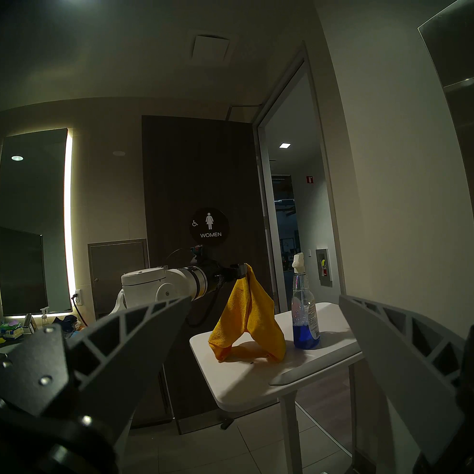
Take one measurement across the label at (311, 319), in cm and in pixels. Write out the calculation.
Real span ≈ 10.3 cm
Edge pixels: (309, 304), (314, 339)
Span in pixels = √((314 − 309)² + (339 − 304)²) = 35 px
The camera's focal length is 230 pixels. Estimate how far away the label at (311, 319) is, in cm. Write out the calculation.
Distance from the camera = focal length × real span / span in pixels = 230 × 10.3 / 35 = 67.7 cm
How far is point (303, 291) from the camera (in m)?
0.673
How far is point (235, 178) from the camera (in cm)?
189.4
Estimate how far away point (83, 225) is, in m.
1.578
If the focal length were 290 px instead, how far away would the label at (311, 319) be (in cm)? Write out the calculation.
Distance from the camera = focal length × real span / span in pixels = 290 × 10.3 / 35 = 85.3 cm
